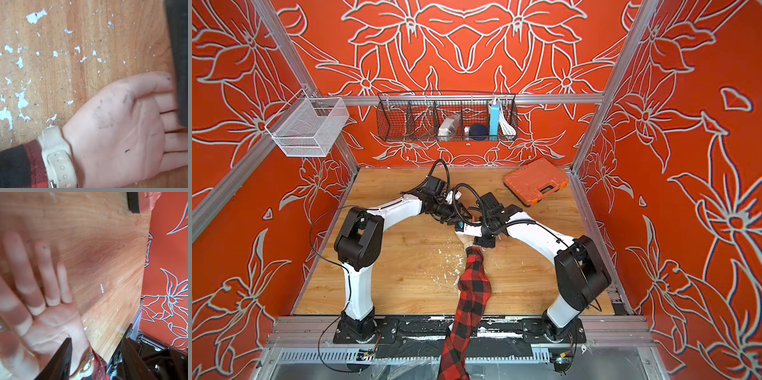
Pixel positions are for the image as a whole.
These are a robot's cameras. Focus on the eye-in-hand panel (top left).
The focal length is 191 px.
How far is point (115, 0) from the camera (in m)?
0.195
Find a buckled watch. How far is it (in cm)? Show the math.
Location: (60, 162)
Edges: (45, 166), (72, 160)
Size in pixels = √((72 - 45)² + (166 - 160)²) = 28 px
Physical size ≈ 2.0 cm
Depth = focal length × physical size / size in pixels = 191 × 2.0 / 28 = 13.6 cm
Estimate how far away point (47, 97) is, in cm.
18.4
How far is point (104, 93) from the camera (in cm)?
15.7
